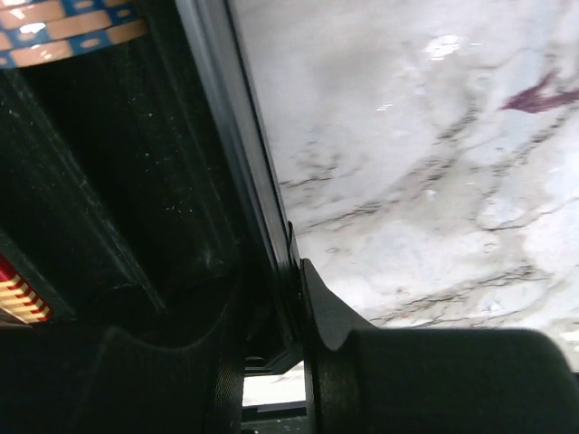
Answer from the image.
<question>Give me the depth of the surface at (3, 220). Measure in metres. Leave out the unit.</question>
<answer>0.147</answer>
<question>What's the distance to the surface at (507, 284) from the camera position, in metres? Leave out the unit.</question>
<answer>0.189</answer>
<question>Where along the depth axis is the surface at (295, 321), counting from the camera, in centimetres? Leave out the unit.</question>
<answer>13.4</answer>
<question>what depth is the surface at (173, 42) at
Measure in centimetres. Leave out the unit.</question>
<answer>10.6</answer>
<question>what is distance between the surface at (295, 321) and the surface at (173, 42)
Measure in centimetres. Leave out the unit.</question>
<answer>10.3</answer>
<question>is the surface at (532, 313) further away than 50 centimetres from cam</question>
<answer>Nope.</answer>
